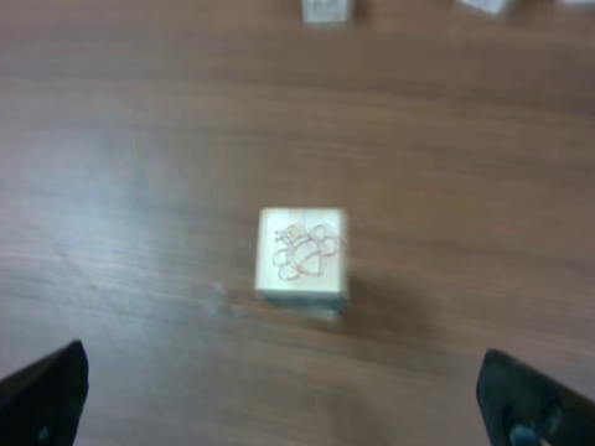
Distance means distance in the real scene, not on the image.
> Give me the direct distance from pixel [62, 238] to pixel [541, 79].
They're about 0.324 m apart.
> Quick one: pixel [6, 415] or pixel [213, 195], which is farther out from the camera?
Looks like pixel [213, 195].
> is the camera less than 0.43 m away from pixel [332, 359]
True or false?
true
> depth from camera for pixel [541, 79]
That's 0.263 m.
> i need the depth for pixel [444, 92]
0.265 m or so.
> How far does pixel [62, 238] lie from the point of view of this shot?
Around 0.249 m.
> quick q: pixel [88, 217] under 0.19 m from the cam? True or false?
false
